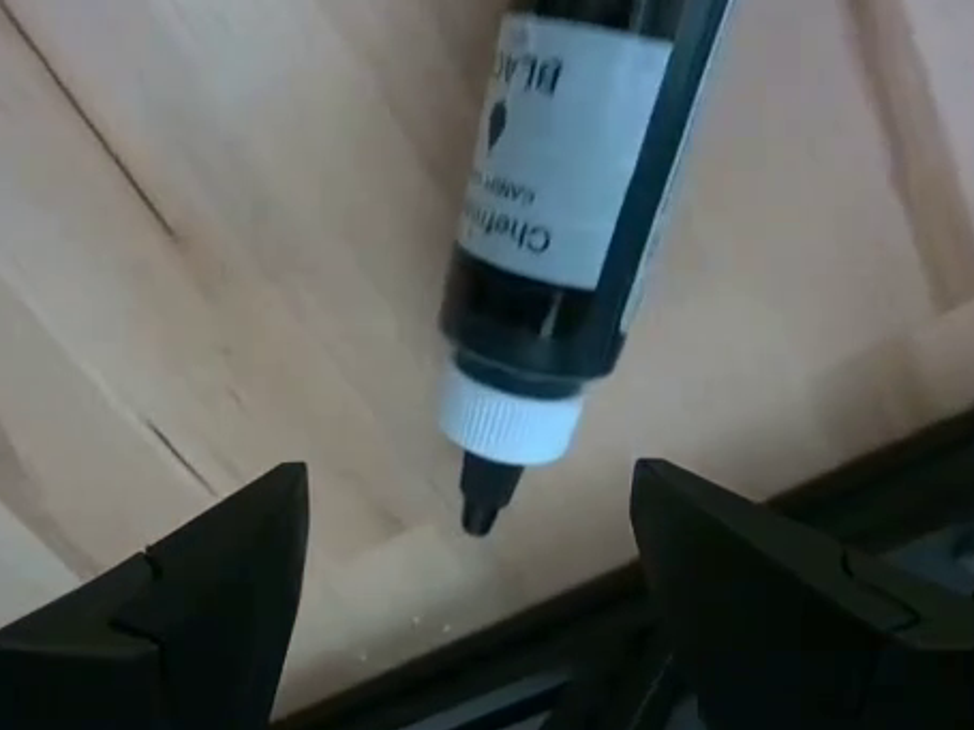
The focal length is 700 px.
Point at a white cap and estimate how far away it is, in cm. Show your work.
Location: (516, 429)
Opposite edges: (442, 405), (571, 436)
Apparent size = √((571 - 442)² + (436 - 405)²) = 133 px
Real size ≈ 2.5 cm
Distance from the camera = focal length · real size / apparent size = 700 · 2.5 / 133 = 13.2 cm
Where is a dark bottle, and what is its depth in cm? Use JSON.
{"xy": [591, 95], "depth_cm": 9.8}
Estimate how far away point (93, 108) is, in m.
0.134
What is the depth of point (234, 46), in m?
0.128
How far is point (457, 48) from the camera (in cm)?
12.6
